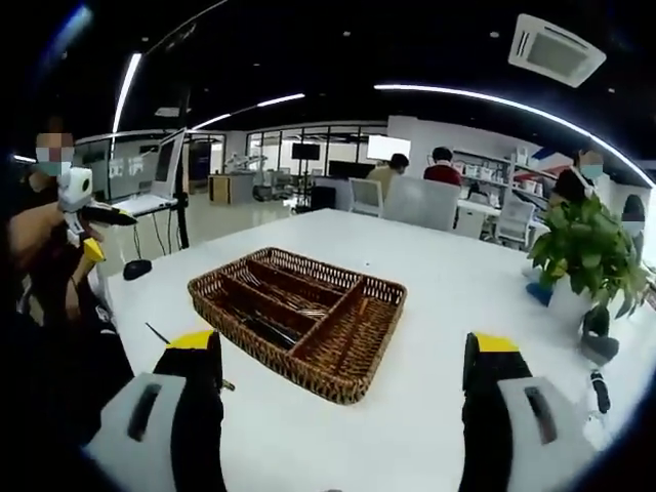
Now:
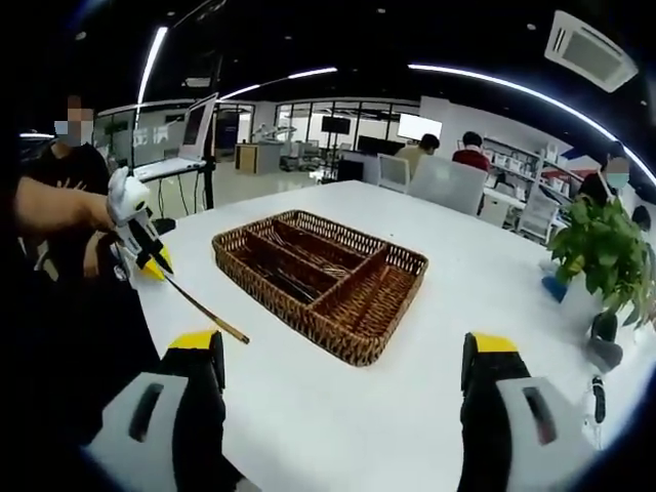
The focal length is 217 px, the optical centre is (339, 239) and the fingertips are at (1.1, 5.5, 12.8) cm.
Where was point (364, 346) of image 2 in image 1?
[348, 388]
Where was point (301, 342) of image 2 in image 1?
[286, 386]
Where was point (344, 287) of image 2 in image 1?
[323, 327]
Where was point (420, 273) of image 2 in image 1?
[400, 302]
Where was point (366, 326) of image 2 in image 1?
[349, 364]
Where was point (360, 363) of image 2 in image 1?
[347, 401]
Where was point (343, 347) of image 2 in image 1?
[328, 389]
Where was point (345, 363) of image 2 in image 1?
[332, 403]
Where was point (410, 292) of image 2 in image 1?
[390, 326]
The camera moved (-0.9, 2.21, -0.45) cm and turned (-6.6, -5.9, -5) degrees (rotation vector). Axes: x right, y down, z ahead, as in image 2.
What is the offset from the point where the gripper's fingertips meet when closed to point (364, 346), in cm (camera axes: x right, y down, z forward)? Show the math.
Match in image 1: (348, 388)
Lens distortion: too large to triangulate
Estimated depth ≈ 21.8 cm
Right of the camera ≈ 2.8 cm
Down from the camera ≈ 11.9 cm
Offset = (right, down, depth) − fingertips = (2.8, 11.9, 21.8) − (1.1, 5.5, 12.8) = (1.7, 6.4, 9.0) cm
Would the fingertips close on that exact spot? no
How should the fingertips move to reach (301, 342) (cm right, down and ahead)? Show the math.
Match in image 1: (286, 386)
Lens distortion: too large to triangulate
Estimated depth ≈ 25.8 cm
Right of the camera ≈ -4.9 cm
Down from the camera ≈ 13.5 cm
Offset = (right, down, depth) − fingertips = (-4.9, 13.5, 25.8) − (1.1, 5.5, 12.8) = (-6.0, 8.0, 13.0) cm
Would the fingertips close on that exact spot? no
